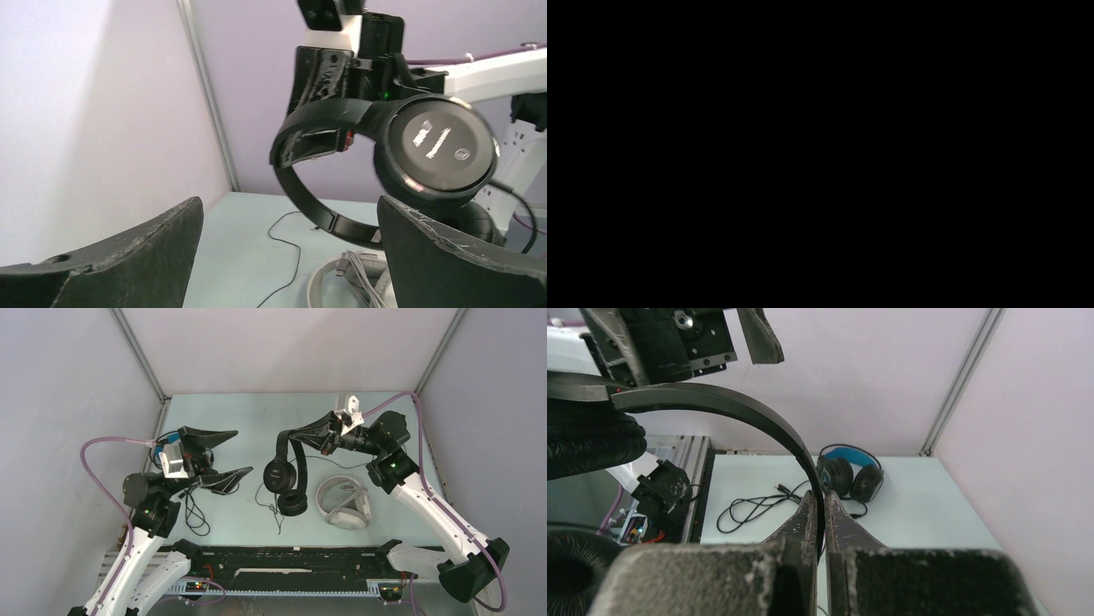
The black on-ear headphones at (435, 148) is located 0.087 metres from the end effector's fingertips.
